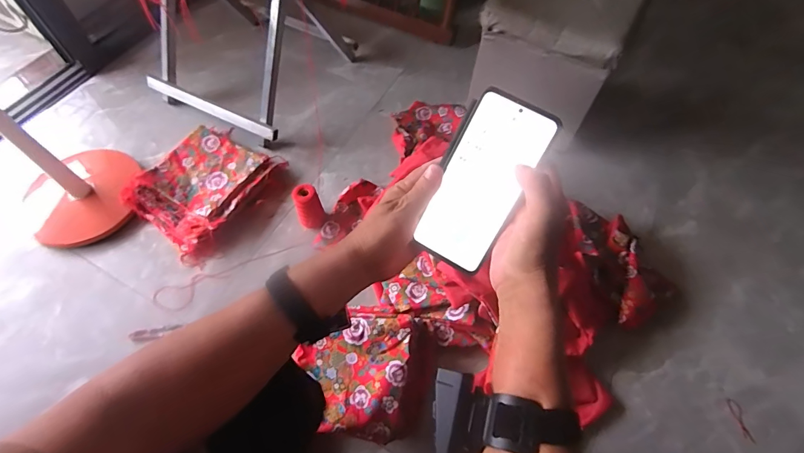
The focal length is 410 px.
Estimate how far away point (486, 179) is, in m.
0.382
